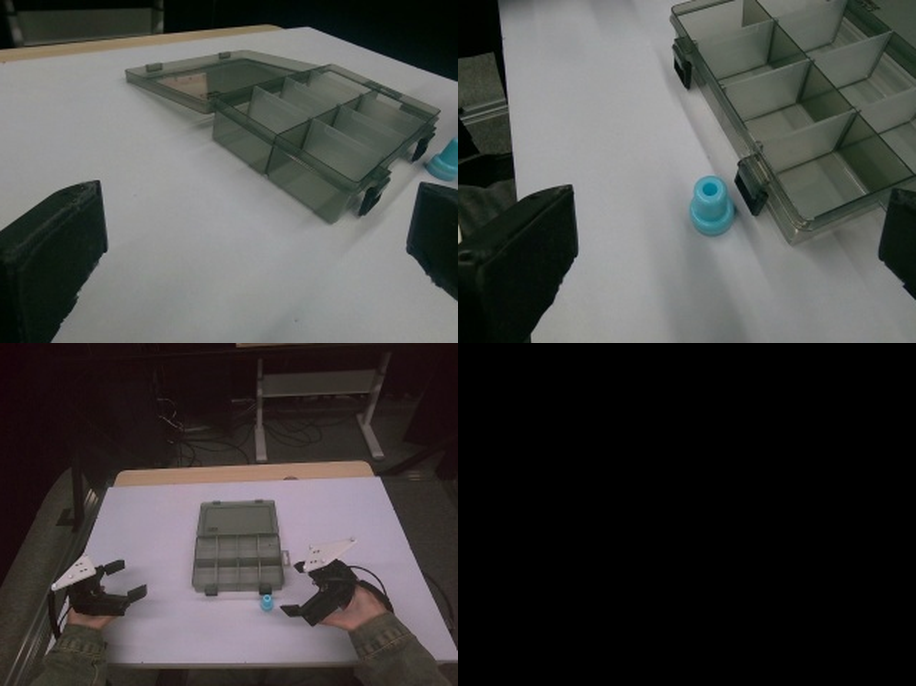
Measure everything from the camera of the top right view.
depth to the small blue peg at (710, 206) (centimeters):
16.1
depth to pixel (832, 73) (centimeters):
21.9
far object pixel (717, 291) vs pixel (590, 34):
pixel (590, 34)
